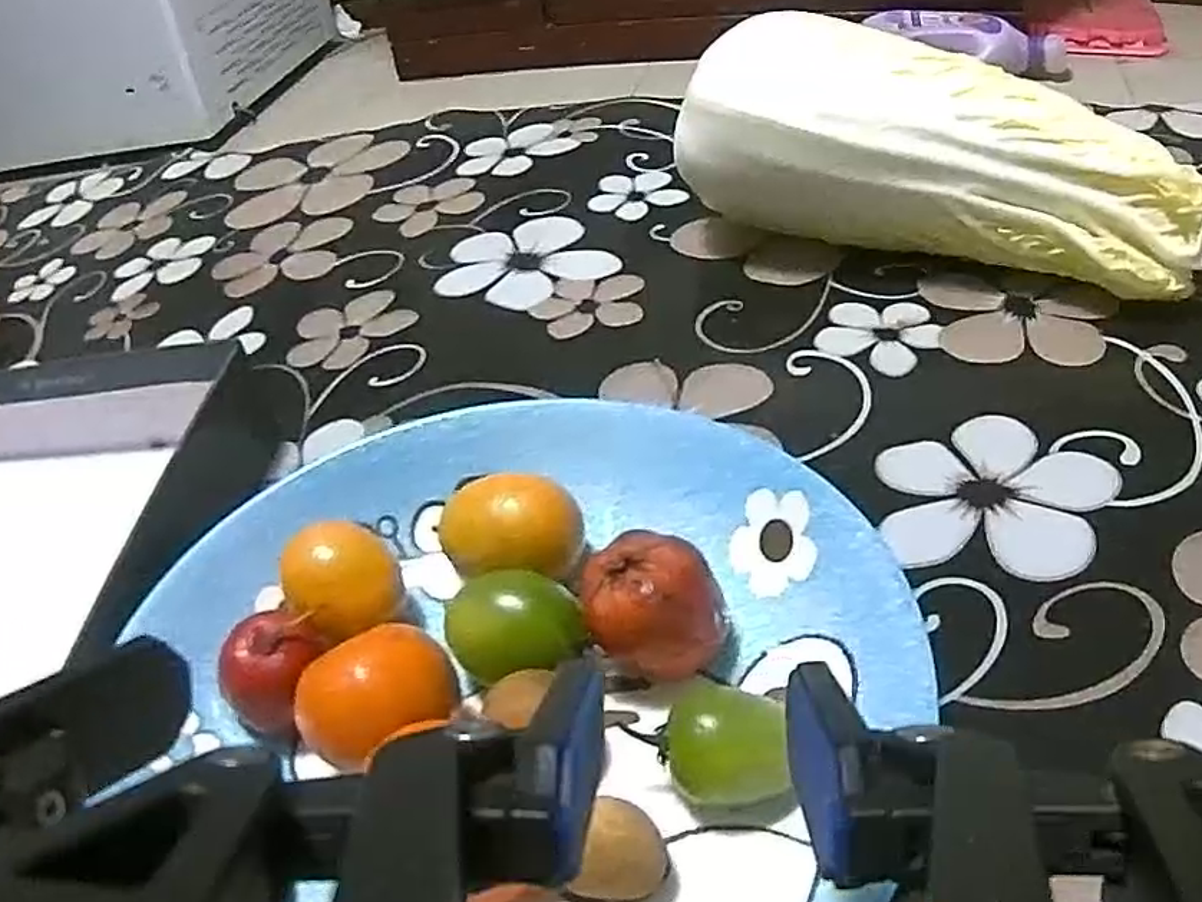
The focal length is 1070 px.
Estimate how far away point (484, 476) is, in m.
0.30
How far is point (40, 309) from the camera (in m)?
0.48
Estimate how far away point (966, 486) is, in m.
0.31
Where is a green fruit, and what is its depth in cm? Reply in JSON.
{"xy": [729, 740], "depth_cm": 22.0}
